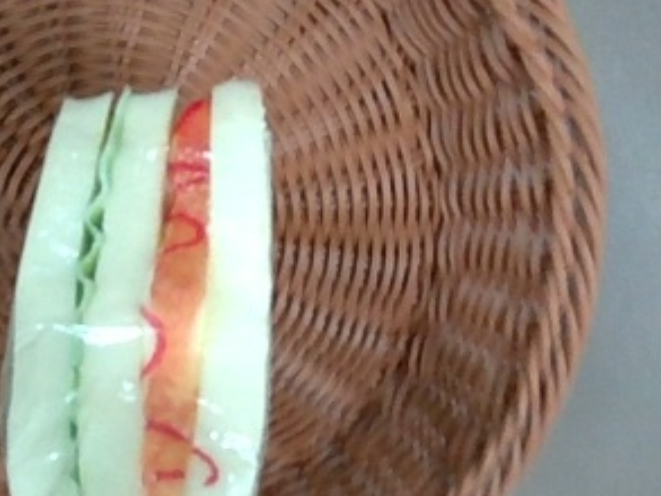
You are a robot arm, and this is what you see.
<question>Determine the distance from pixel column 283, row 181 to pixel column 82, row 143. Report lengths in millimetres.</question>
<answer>Somewhere around 124 millimetres.</answer>
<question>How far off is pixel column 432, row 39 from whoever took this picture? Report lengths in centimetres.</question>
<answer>That's 27.0 centimetres.</answer>
